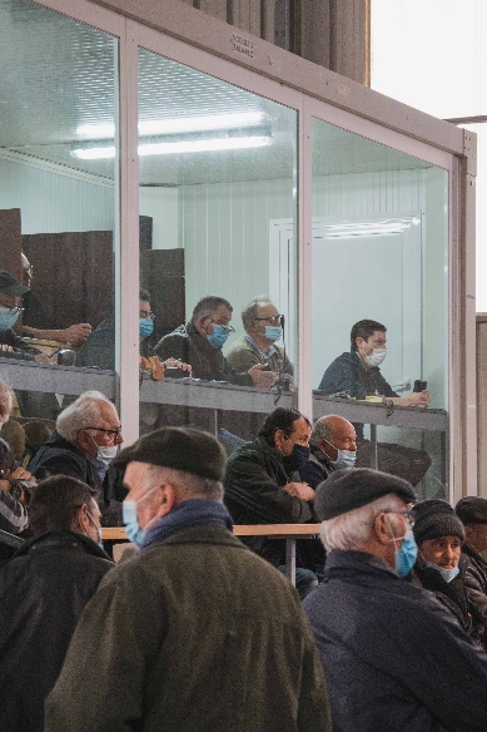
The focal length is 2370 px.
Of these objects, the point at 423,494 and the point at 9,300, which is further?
the point at 423,494

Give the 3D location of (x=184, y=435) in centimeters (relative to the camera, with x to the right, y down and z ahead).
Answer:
(-11, 14, 461)

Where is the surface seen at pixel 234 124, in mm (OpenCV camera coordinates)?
(-52, -1440, 14176)

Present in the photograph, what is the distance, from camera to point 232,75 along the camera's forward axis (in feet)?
45.3

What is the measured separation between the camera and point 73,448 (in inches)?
424

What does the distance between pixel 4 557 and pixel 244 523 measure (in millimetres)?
5237

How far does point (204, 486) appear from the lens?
4.59 meters

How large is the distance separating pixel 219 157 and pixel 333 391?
2282 millimetres

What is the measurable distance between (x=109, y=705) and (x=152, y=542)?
524 mm

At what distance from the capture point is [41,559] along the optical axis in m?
6.33

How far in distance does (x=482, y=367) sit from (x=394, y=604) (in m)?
20.1

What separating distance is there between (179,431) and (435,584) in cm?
492

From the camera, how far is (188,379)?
13313mm

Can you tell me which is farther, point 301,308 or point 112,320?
point 301,308

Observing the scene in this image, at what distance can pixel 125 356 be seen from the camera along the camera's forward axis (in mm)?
12247

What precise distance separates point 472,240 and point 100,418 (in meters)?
7.79

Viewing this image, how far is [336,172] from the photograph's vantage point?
52.3 feet

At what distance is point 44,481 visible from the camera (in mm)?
6796

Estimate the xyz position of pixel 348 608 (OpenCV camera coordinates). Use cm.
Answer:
(26, 59, 580)

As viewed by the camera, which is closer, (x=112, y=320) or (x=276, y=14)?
(x=112, y=320)

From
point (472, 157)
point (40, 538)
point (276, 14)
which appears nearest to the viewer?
point (40, 538)

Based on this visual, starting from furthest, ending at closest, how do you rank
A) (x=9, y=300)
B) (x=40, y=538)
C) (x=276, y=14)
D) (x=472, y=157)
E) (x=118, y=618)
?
(x=276, y=14) → (x=472, y=157) → (x=9, y=300) → (x=40, y=538) → (x=118, y=618)

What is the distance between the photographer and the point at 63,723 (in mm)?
4056
